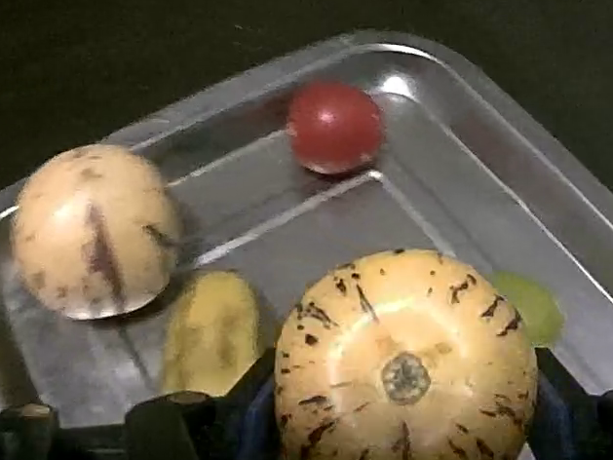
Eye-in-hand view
Operator: hey which is further back, the metal tray at (472,177) or the striped pale fruit at (406,370)
Format: JSON
Robot: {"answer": "metal tray"}
Operator: Give your best guess for how wide the reddish fruit at (336,125) is. Measure in centimeters. Format: JSON
Robot: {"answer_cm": 3.1}
Operator: Length of the straight line joining the reddish fruit at (336,125) and the metal tray at (472,177) in centimeters? Format: JSON
Robot: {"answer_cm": 5.3}
